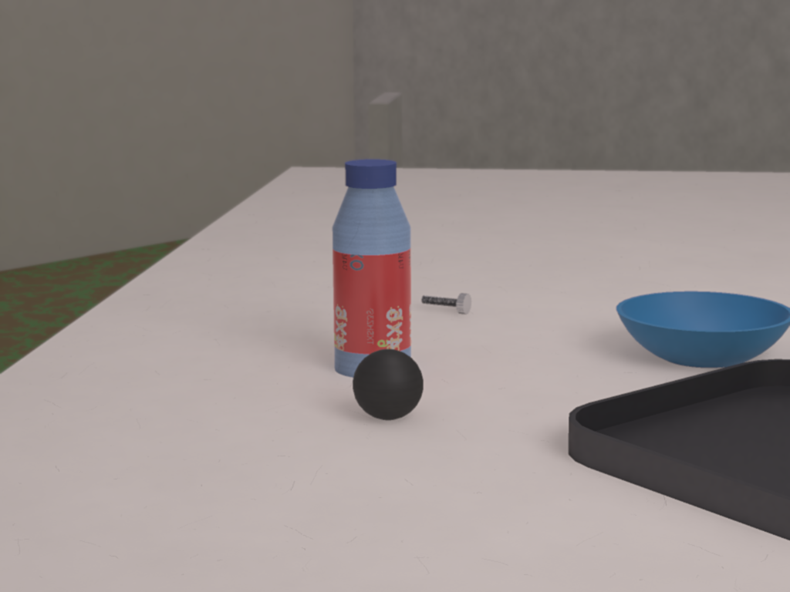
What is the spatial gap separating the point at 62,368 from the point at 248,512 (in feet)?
0.911

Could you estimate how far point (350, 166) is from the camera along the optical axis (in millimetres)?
880

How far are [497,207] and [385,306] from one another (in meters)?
0.604

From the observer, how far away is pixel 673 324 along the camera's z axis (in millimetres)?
969

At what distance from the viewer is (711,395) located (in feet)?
2.751

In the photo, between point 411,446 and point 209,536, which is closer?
point 209,536

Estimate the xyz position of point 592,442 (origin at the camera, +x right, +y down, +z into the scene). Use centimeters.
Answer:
(9.5, 7.1, 73.5)

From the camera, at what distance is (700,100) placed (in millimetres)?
4133

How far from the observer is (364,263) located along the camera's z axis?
2.884ft

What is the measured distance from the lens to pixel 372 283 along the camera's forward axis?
881 mm

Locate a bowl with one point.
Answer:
[704, 317]

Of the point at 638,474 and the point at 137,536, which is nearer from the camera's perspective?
the point at 137,536

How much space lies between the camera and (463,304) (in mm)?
1042

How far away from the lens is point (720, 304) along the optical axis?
972 mm

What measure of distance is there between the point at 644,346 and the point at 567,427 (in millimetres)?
137

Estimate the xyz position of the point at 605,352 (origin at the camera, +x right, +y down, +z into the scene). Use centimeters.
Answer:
(13.0, 3.5, 94.8)

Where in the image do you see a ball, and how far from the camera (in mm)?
(388, 384), 796 mm

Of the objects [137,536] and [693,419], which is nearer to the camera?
[137,536]

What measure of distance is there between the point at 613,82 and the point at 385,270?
11.644 ft
